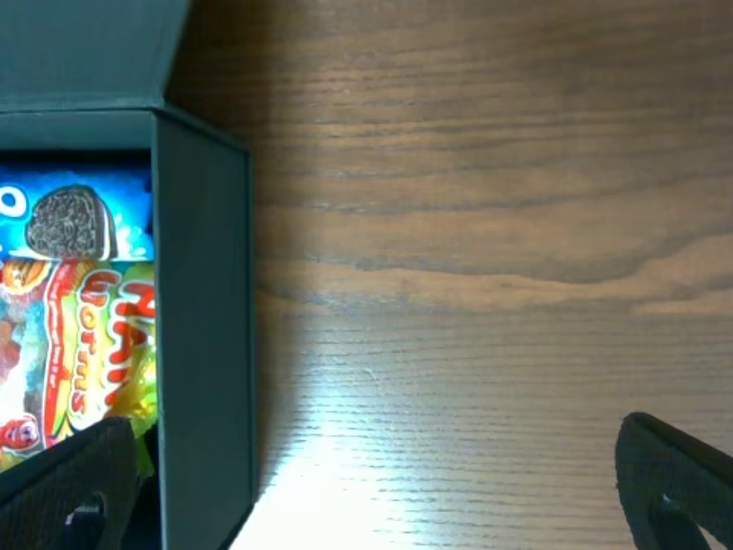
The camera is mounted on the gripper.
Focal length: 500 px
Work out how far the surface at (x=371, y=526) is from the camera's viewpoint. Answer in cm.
24.5 cm
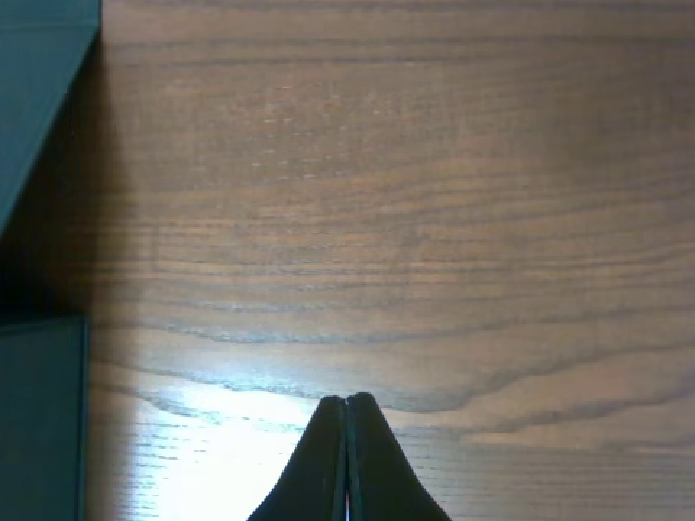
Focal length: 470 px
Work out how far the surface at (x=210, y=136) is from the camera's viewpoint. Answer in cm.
25.4 cm
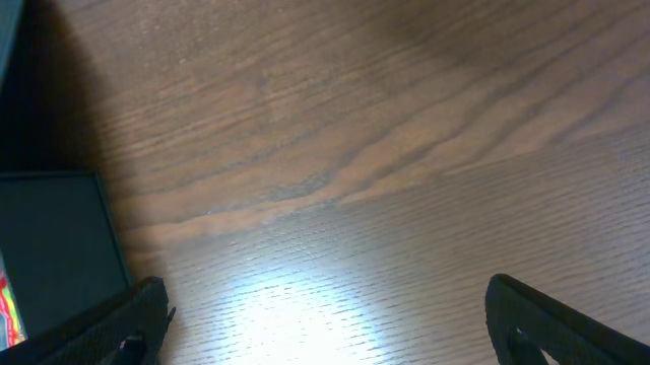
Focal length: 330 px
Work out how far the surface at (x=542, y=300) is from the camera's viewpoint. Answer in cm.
7.4 cm
